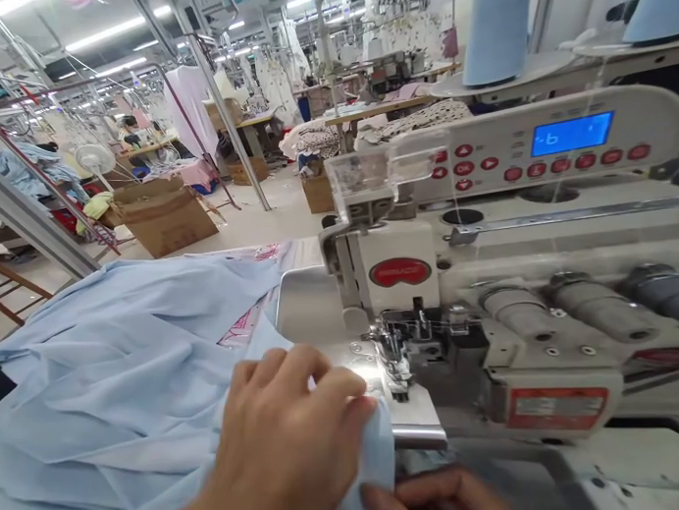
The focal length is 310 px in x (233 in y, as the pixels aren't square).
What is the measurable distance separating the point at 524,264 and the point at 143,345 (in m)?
0.411

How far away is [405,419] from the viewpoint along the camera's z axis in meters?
0.213

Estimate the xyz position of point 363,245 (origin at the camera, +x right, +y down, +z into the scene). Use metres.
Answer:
(0.012, -0.007, 0.187)

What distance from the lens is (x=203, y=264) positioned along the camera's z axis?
19.12 inches

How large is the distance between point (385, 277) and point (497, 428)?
19.2 cm

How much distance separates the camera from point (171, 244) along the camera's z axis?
212.4cm

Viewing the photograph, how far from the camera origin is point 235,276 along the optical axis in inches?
18.73

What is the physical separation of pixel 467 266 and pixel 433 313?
41mm

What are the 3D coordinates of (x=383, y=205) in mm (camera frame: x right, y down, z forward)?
(20, -31, 156)

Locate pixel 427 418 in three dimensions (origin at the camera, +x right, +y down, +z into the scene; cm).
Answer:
(5.2, 13.5, 21.3)

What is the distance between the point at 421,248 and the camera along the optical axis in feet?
0.624

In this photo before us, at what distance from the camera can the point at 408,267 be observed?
193 millimetres

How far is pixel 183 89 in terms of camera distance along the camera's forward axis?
2.449 metres

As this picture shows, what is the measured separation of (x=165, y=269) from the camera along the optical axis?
1.563 feet

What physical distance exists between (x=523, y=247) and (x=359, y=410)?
0.535 feet

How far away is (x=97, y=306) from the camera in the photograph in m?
0.415
